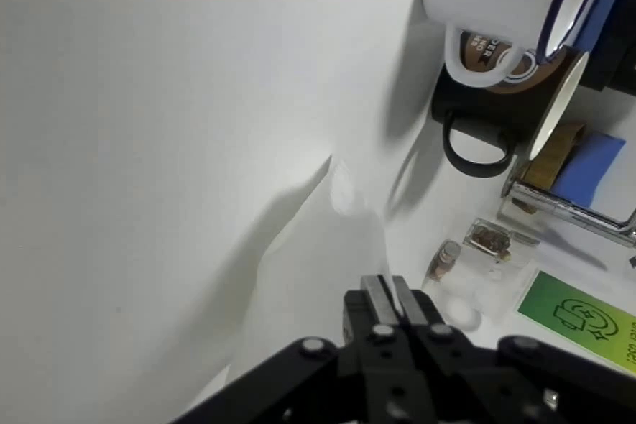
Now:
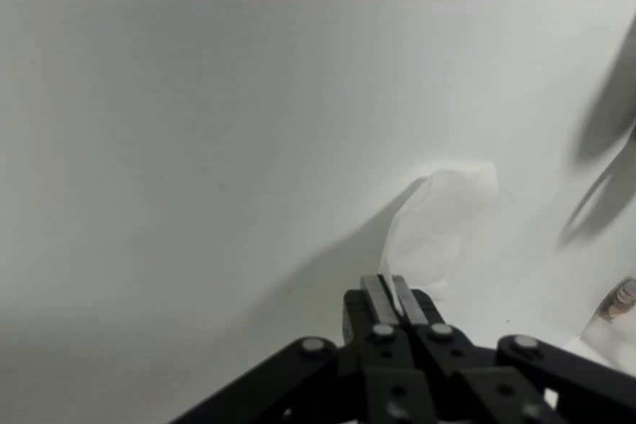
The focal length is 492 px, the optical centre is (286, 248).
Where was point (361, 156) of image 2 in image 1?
[174, 152]
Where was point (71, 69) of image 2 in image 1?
out of view
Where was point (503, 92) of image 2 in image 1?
[309, 78]
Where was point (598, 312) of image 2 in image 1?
[428, 275]
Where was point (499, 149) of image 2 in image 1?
[316, 134]
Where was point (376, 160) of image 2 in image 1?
[192, 155]
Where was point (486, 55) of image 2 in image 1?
[286, 41]
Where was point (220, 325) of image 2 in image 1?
[41, 362]
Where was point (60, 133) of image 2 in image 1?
out of view
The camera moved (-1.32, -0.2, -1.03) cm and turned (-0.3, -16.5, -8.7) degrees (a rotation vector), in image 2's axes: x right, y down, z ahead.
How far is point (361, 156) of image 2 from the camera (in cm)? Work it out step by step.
In image 1: (174, 152)
Lens distortion: small
Corrected for the turn = (174, 152) rotated by (0.3, 16.5, 8.7) degrees = (333, 146)
Disparity in x = 333 - 361 = -28 px
Pixels from centre = 333 - 286 = 47 px
Depth = (focal length × move right - pixels from centre × move ahead) / disparity = (492 × (-1.32) - 47 × (-1.03)) / (-28) = (-649.44 - (-48.41)) / (-28) = -601.03 / (-28) = 21.5 cm
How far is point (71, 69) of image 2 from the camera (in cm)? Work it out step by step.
In image 1: out of view, so can't triangulate
Depth ≈ 12.7 cm
